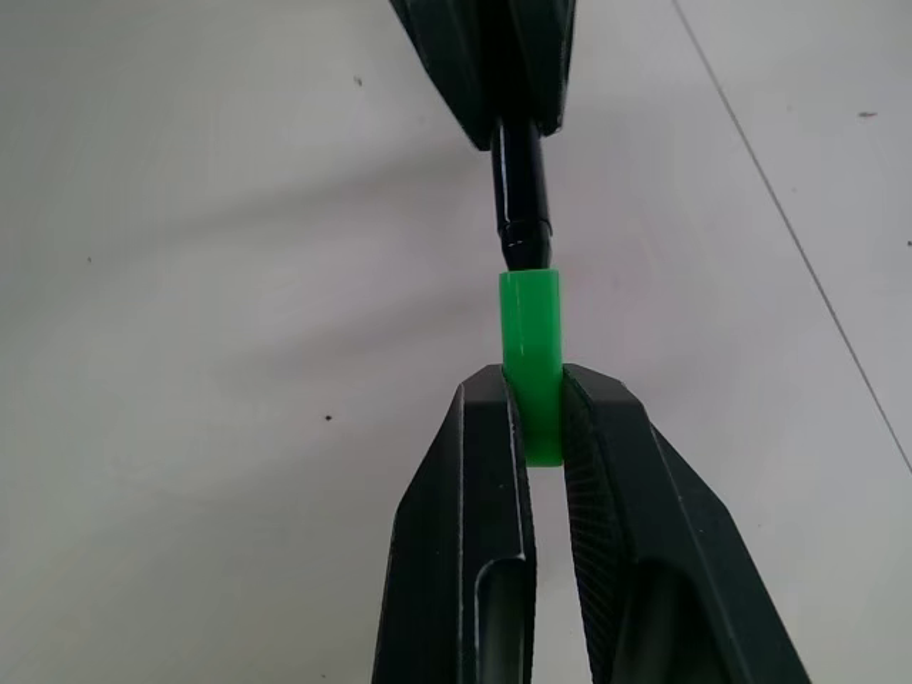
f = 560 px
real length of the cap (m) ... 0.034
